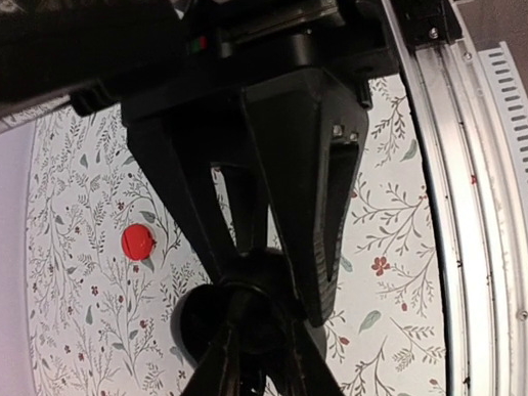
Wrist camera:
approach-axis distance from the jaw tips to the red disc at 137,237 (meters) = 0.28
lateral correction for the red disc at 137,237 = left
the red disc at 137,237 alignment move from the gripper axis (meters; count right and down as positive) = -0.16, 0.19
